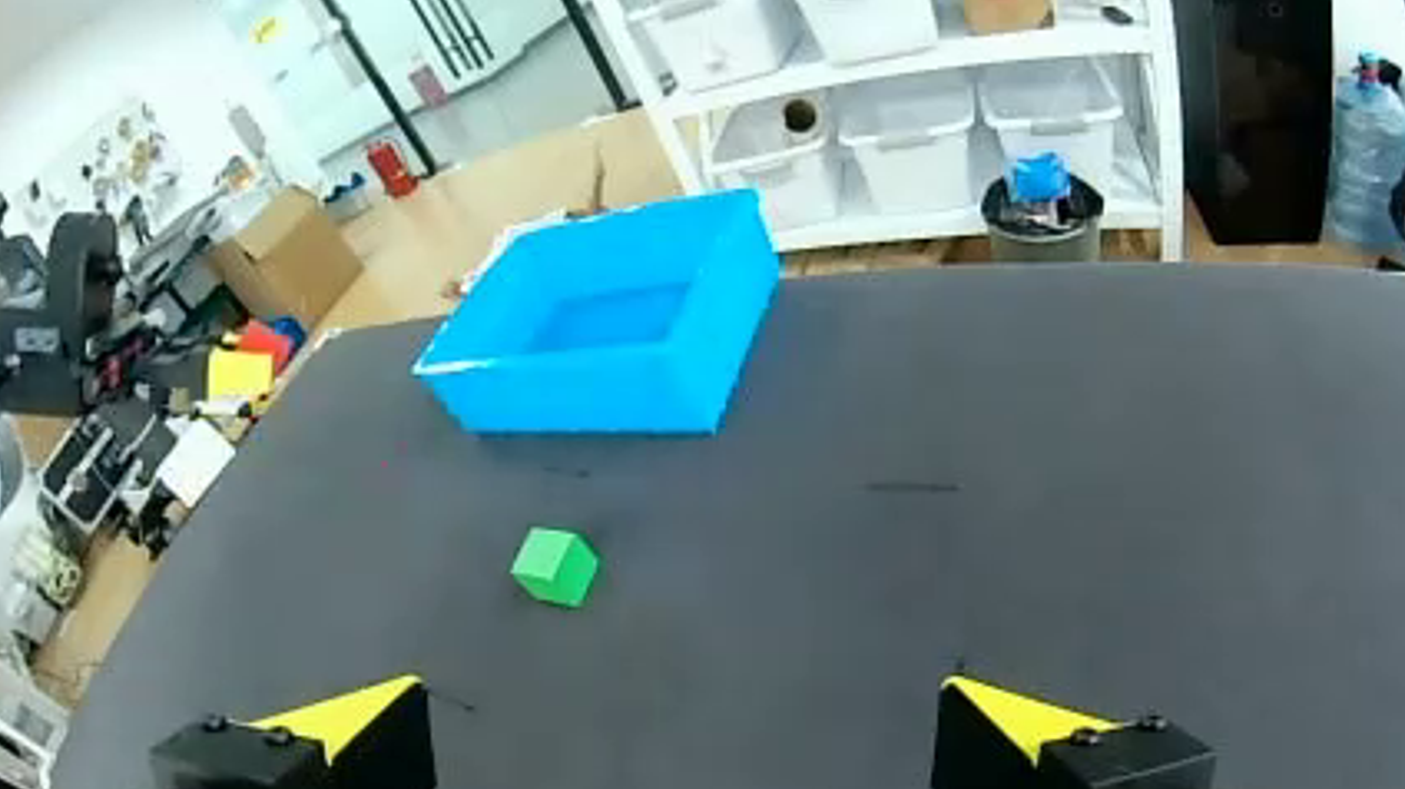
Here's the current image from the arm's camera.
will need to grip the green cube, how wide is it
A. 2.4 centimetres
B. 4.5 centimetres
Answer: B
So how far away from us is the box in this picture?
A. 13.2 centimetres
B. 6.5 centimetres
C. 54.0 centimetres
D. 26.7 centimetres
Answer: C
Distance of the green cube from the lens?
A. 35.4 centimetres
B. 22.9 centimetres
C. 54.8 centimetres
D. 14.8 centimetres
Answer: A
